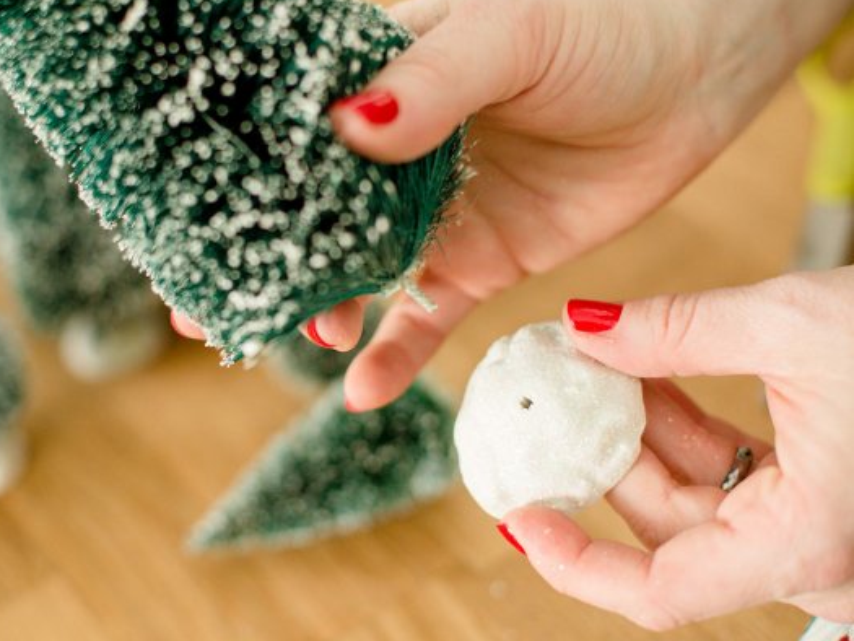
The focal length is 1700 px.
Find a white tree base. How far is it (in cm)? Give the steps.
Pixel: (111, 347)
Edges: (61, 355), (168, 337)
Size in pixels = √((168 − 61)² + (355 − 337)²) = 109 px
Actual size ≈ 4.2 cm
Distance = focal length × actual size / size in pixels = 1700 × 4.2 / 109 = 65.5 cm
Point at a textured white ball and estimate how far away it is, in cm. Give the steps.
Pixel: (545, 423)
Edges: (459, 461), (640, 384)
Size in pixels = √((640 − 459)² + (461 − 384)²) = 197 px
Actual size ≈ 5.3 cm
Distance = focal length × actual size / size in pixels = 1700 × 5.3 / 197 = 45.7 cm
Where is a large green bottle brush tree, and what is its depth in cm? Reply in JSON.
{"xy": [54, 241], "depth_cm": 61.6}
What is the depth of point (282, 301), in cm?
41.4
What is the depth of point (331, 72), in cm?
41.3
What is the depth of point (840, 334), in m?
0.43
